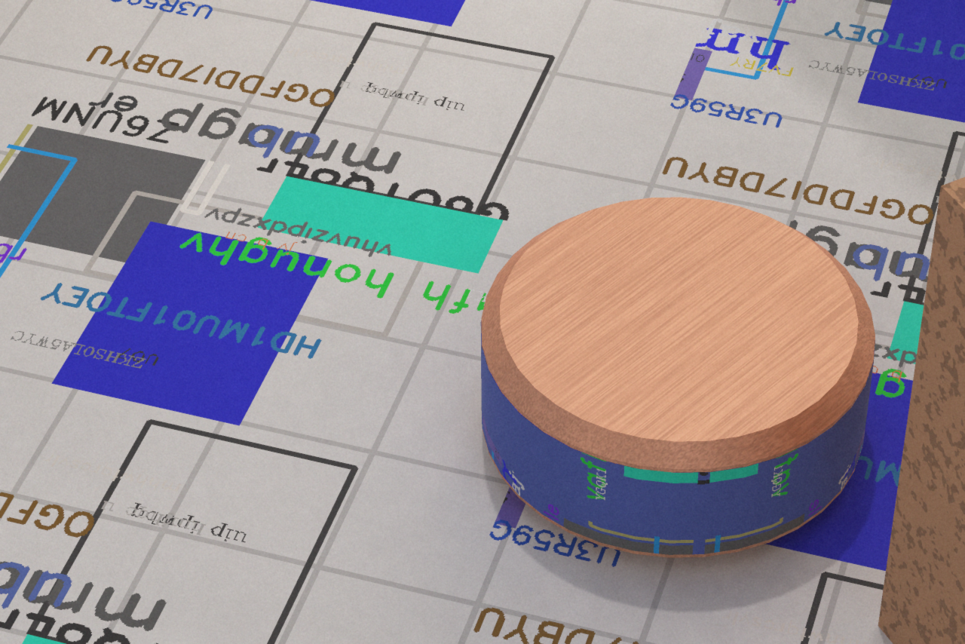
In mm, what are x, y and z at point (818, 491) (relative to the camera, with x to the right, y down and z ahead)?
(71, 36, 584)

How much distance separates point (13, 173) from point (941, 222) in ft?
0.90

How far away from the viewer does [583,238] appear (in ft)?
2.00

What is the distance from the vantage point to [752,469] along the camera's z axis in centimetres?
56.6

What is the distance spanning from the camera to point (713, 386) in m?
0.57

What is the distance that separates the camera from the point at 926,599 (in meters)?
0.55

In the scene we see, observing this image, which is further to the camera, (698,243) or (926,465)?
(698,243)

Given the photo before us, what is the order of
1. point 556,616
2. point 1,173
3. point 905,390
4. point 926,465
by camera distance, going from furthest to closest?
point 1,173, point 905,390, point 556,616, point 926,465

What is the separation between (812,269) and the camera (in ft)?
1.97

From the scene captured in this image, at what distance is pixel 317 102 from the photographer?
0.70 meters

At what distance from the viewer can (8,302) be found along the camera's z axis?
0.65 m

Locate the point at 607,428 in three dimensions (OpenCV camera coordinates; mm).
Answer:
(26, 22, 566)

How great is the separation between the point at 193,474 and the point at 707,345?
117mm

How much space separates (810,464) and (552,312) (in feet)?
0.21

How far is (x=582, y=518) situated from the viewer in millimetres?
582

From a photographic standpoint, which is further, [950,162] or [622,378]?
[950,162]

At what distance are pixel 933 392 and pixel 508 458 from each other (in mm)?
109

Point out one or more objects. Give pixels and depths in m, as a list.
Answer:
- can (675, 376): 0.577 m
